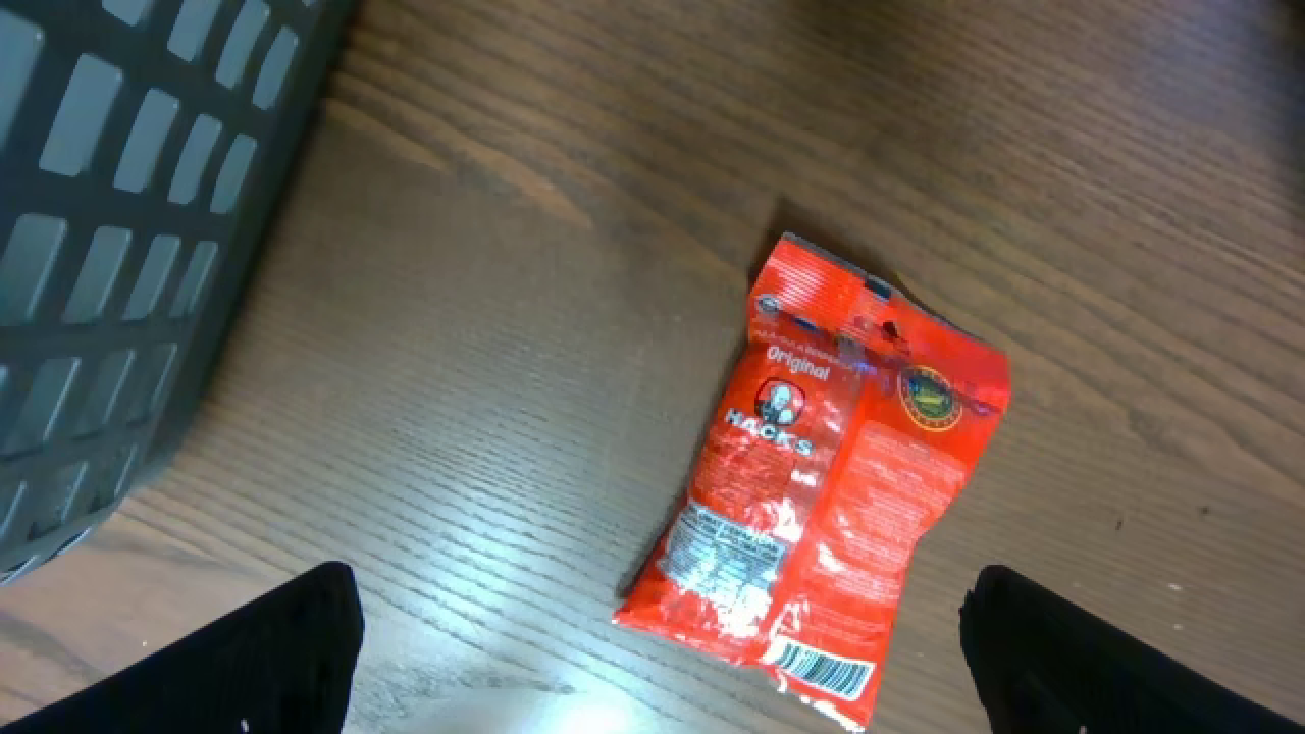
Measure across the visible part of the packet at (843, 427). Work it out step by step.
Real size ~ 15.6 cm
Edges: (741, 663), (902, 295)
Size in the image = sqrt((902 - 741)**2 + (663 - 295)**2) = 402 px
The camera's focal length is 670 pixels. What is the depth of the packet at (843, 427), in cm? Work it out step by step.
Depth = focal length * real size / size in the image = 670 * 15.6 / 402 = 26.0 cm
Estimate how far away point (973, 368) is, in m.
0.262
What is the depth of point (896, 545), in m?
0.246
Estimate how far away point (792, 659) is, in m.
0.252
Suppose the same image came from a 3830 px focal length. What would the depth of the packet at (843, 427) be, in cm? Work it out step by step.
Depth = focal length * real size / size in the image = 3830 * 15.6 / 402 = 148.6 cm
